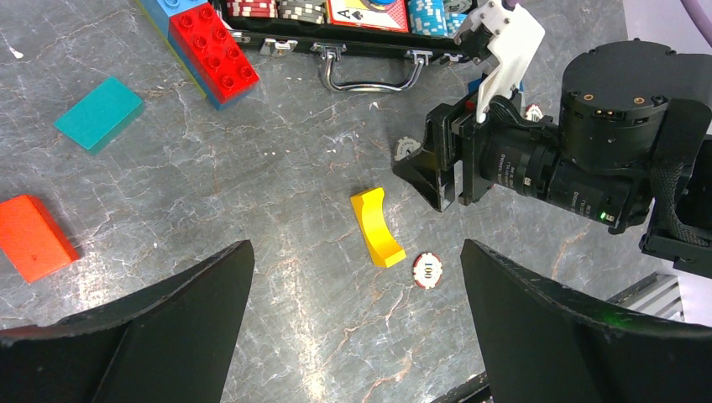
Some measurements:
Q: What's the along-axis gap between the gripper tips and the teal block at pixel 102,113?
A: 12.5 cm.
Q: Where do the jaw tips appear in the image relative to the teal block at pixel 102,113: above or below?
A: Below.
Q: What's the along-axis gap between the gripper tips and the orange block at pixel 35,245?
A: 4.3 cm.
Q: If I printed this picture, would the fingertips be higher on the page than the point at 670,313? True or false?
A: True.
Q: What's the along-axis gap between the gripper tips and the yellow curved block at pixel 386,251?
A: 11.2 cm.
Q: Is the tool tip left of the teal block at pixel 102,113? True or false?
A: False.
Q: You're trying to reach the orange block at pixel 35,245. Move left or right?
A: Left.
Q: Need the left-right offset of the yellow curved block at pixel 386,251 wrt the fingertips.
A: 2.7 cm to the right.
